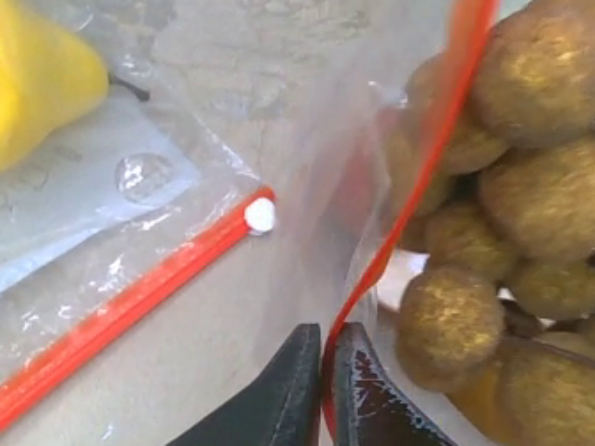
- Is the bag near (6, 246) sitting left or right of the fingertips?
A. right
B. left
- B. left
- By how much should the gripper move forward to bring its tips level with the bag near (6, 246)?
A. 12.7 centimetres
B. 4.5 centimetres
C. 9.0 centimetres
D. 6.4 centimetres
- C. 9.0 centimetres
